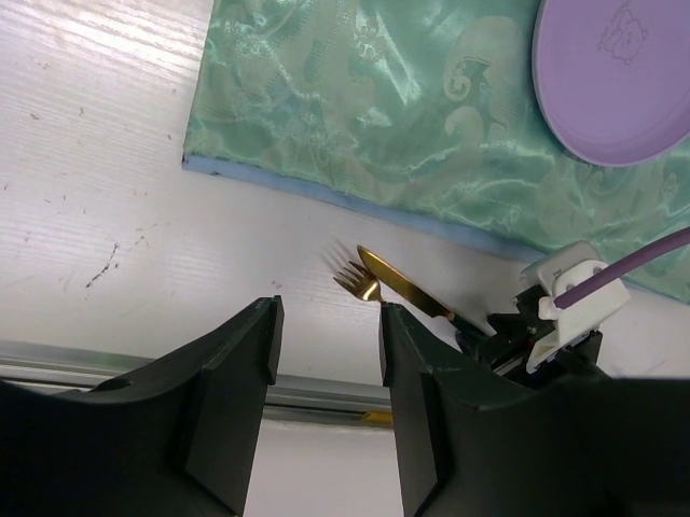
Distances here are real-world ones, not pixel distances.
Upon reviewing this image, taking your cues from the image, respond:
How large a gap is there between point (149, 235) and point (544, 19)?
12.70 inches

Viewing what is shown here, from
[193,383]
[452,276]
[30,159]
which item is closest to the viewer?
[193,383]

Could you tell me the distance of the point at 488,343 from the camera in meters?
0.30

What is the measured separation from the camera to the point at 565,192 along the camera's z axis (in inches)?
14.34

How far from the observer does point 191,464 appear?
2.92 inches

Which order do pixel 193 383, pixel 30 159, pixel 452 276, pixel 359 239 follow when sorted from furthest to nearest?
pixel 452 276, pixel 359 239, pixel 30 159, pixel 193 383

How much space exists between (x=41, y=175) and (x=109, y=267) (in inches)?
2.85

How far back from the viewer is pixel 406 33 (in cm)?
28.7

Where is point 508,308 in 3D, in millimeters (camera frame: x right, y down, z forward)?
(159, 45, 411)

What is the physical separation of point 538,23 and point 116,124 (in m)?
0.30

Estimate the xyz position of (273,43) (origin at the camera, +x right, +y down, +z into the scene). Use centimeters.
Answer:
(-4.6, -14.0, 26.8)

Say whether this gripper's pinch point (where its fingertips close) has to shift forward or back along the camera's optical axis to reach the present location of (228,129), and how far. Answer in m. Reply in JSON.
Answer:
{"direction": "forward", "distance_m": 0.128}

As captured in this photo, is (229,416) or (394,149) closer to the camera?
(229,416)

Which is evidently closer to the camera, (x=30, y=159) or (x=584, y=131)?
(x=30, y=159)

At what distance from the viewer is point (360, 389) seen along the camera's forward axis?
0.40 metres

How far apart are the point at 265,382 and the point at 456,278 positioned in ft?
0.90

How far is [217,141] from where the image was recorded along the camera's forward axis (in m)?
0.28

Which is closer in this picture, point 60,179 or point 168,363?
point 168,363

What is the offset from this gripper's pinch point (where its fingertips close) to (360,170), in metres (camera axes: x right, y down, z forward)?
(0.017, -0.084, 0.160)

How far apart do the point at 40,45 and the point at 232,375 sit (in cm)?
25.4

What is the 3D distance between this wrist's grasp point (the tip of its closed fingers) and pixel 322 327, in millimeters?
219

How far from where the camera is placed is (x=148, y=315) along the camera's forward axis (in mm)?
319

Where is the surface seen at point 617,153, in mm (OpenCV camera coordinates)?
(231, -93, 356)

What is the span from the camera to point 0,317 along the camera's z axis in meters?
0.29

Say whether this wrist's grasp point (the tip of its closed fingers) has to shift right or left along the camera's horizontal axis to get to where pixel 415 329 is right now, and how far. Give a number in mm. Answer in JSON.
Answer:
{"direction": "right", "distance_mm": 25}

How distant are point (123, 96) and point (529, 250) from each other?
0.34 m

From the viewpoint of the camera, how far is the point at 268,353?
140 millimetres
